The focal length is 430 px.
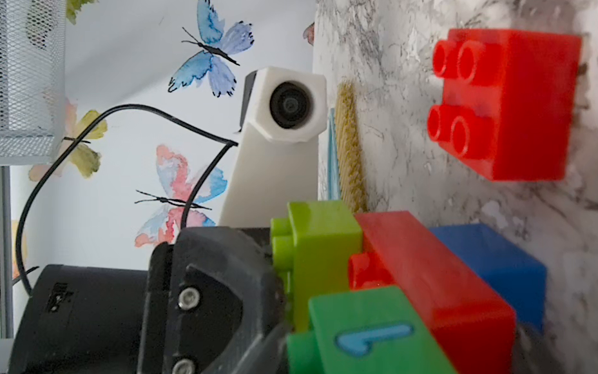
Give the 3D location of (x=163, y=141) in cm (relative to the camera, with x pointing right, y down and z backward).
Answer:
(-19.2, -6.9, -69.9)

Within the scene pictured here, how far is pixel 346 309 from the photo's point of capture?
0.086m

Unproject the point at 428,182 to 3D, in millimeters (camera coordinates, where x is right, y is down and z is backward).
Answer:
(54, -2, -174)

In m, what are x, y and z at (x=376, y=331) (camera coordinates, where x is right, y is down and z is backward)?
(0.014, 0.023, -0.080)

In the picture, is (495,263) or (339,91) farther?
(339,91)

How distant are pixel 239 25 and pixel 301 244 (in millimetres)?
582

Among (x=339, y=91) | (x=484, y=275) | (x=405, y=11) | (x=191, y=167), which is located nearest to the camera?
(x=484, y=275)

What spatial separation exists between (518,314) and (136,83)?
25.74 inches

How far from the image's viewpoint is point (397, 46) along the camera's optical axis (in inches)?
8.34

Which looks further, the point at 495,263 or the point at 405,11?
the point at 405,11

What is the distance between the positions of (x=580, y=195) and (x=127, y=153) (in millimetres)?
688

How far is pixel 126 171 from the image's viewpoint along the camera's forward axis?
71.0cm

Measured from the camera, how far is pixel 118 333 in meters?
0.228

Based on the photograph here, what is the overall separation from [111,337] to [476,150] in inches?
7.54

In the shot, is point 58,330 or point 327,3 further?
point 327,3

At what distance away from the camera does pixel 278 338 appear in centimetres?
9.9

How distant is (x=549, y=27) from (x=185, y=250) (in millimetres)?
126

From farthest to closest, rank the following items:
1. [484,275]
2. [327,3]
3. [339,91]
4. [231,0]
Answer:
1. [231,0]
2. [327,3]
3. [339,91]
4. [484,275]

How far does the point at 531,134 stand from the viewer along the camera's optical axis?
8.7cm

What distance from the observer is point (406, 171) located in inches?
7.93

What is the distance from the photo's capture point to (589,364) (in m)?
0.087

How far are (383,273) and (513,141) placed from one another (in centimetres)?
4.2

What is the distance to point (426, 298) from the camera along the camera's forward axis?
0.088 meters
